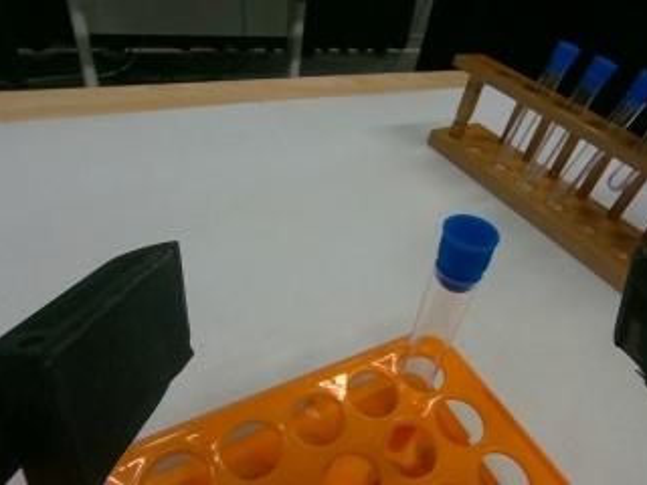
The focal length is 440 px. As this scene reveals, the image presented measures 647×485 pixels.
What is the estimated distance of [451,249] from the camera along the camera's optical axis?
122 mm

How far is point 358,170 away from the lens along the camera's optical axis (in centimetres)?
36.3

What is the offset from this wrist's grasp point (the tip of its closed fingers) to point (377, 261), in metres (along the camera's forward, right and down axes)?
(0.170, 0.016, 0.005)

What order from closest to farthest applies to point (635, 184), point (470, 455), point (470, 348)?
point (470, 455) < point (470, 348) < point (635, 184)

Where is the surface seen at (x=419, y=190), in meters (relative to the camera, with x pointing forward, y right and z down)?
(0.353, 0.079, -0.042)

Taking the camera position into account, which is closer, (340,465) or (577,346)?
(340,465)

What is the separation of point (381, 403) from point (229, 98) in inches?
15.76

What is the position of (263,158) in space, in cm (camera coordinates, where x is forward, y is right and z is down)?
(35.6, -4.7, -6.7)

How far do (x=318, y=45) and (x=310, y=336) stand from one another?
242.0 centimetres

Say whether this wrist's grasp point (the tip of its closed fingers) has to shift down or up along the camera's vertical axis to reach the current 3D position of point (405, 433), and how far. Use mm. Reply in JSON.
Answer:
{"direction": "down", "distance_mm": 57}

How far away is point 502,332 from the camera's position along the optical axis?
0.820 ft

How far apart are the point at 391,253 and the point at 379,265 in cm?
1.6

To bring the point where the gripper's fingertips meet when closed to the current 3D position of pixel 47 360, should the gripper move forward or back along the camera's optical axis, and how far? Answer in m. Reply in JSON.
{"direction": "back", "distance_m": 0.056}

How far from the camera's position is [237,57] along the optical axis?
2169mm

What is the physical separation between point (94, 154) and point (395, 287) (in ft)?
0.77

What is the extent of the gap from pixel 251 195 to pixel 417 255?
124 millimetres

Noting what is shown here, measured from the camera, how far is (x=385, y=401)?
0.520ft

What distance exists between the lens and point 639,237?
32.2 centimetres

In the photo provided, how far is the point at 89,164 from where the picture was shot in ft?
1.04

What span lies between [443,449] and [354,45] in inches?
103.64

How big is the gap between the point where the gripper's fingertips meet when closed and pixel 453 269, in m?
0.02

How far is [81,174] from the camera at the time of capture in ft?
1.01

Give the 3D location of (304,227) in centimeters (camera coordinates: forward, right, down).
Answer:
(29.8, -1.2, -1.0)

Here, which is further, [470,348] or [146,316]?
[470,348]

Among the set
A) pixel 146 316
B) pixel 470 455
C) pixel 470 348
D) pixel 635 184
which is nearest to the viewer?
pixel 146 316

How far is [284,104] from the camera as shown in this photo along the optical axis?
435 mm

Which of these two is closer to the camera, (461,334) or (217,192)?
(461,334)
